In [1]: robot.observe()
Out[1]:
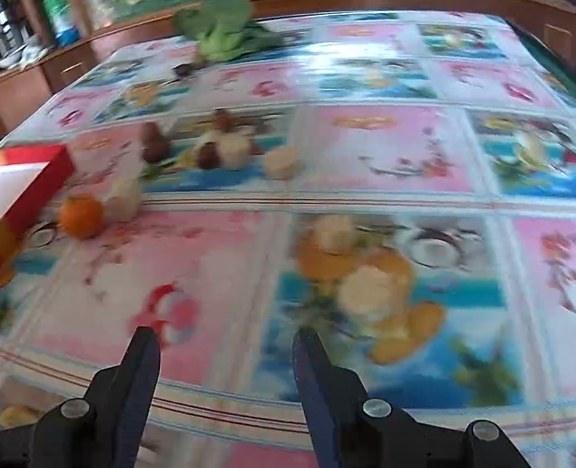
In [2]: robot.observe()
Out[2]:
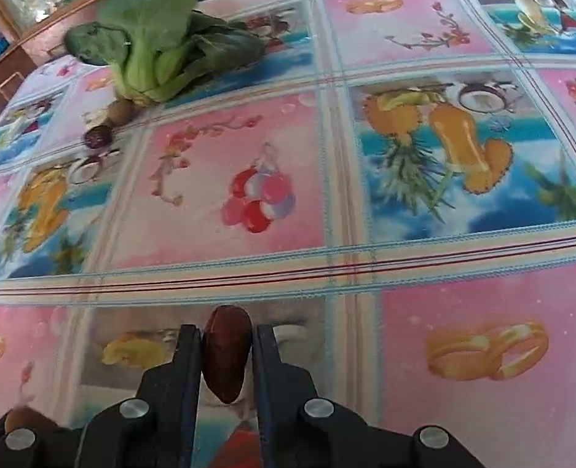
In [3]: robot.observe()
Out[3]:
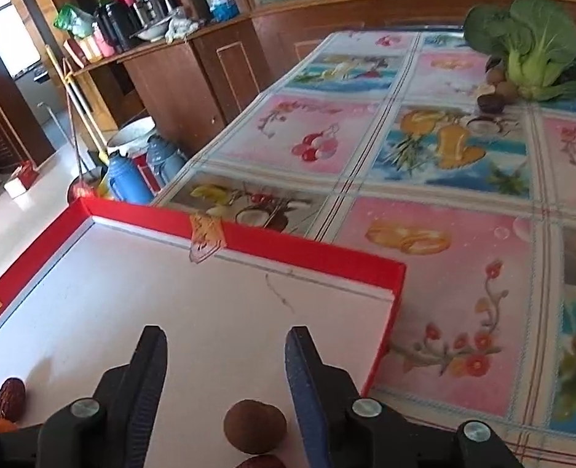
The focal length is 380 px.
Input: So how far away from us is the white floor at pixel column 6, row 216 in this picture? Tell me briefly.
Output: Roughly 225.9 cm from the viewpoint.
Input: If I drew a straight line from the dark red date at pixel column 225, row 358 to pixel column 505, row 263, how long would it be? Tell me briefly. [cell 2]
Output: Just about 11.9 cm.
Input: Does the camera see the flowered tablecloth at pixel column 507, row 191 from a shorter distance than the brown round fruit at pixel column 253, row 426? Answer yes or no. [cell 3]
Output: no
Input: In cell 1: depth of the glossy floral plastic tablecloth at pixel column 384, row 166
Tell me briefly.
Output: Maybe 25.1 cm.
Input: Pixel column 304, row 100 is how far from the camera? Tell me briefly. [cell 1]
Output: Depth: 34.0 cm.
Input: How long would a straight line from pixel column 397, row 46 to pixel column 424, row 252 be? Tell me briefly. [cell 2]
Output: Roughly 17.1 cm.
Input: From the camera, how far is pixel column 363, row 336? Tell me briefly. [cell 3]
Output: Maybe 17.2 cm.
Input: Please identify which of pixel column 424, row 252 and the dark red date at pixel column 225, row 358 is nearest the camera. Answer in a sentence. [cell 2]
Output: The closer one is the dark red date at pixel column 225, row 358.
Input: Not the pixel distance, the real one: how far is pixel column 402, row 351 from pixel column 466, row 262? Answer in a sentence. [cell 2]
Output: They're about 4.7 cm apart.
